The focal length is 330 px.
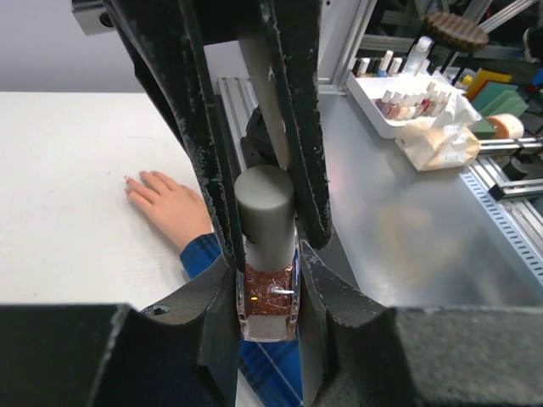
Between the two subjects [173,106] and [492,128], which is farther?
[492,128]

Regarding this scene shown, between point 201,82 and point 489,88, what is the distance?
105.67 inches

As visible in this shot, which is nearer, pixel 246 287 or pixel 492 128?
pixel 246 287

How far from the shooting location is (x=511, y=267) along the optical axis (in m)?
0.577

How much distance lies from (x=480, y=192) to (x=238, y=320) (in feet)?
2.358

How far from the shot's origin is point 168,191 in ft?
1.642

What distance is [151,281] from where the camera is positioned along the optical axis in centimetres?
44.5

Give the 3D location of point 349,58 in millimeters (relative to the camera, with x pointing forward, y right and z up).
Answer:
(785, 181, 355)

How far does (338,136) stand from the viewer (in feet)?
2.332

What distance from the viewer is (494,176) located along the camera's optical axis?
0.717 m

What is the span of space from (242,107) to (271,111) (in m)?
0.656

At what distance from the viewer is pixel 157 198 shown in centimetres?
48.7

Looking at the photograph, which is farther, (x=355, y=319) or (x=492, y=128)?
(x=492, y=128)

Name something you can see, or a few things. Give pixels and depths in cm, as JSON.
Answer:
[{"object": "crumpled plastic bag", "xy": [441, 140], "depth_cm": 65.1}, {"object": "grey cap", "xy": [265, 216], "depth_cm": 9.1}]

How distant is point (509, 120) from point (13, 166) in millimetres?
2379

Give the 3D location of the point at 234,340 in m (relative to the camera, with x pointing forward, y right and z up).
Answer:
(0.106, -0.012, -0.042)

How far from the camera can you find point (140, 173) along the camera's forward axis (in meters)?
0.539

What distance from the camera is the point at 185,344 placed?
0.159ft
